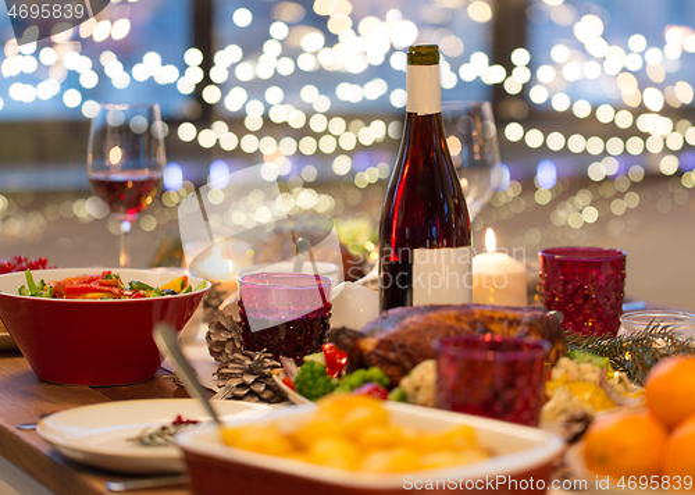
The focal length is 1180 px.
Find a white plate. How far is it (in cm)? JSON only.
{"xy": [128, 422], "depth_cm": 92.5}
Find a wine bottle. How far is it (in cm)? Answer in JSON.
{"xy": [424, 203], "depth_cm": 121.5}
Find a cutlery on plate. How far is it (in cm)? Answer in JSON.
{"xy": [181, 364], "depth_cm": 83.0}
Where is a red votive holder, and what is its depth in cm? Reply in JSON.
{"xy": [492, 377], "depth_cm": 77.8}
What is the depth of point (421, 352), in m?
0.930
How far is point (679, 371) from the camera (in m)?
0.789
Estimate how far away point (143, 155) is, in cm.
138.7
